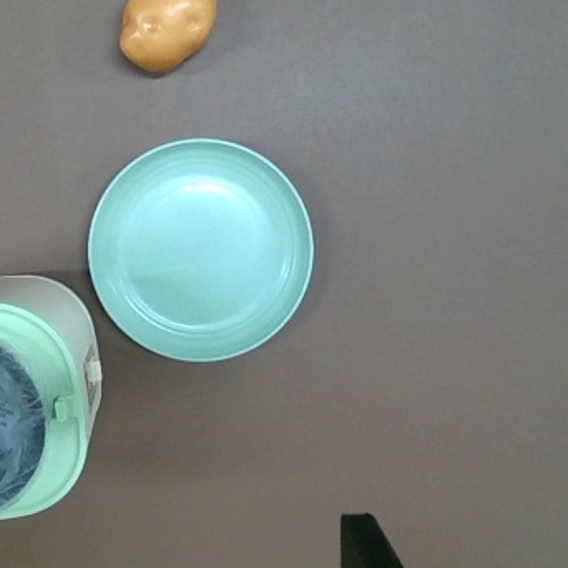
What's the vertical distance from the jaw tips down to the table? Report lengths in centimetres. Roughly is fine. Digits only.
45
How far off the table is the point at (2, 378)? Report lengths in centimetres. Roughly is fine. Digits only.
17
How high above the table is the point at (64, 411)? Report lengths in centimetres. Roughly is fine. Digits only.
17
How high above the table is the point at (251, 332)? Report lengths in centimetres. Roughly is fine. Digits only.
2
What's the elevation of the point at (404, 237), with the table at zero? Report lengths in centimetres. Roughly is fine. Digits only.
0
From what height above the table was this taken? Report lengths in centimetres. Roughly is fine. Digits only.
59
